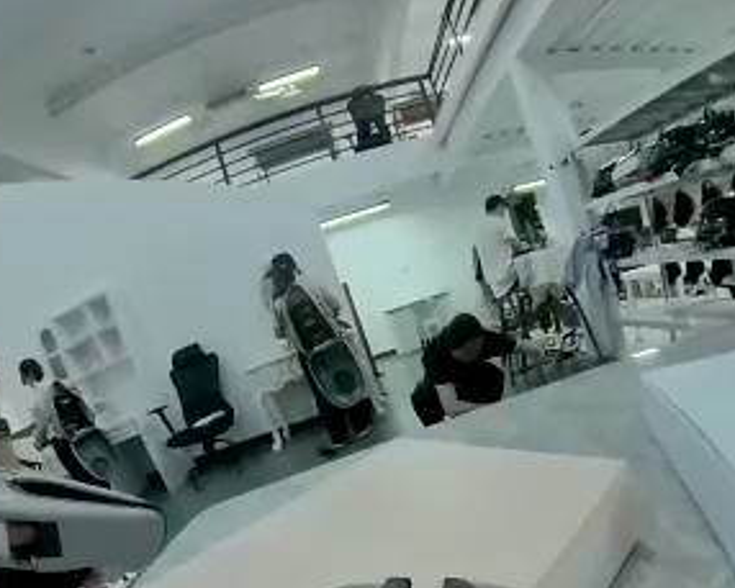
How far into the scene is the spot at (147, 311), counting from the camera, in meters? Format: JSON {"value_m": 3.501}
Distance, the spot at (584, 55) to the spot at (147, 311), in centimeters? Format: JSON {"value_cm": 459.1}
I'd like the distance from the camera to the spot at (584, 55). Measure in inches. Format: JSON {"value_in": 121.8}
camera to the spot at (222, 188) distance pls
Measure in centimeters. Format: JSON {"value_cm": 365.5}
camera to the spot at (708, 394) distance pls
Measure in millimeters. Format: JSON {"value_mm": 215}
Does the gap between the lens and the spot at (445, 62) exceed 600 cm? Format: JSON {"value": false}
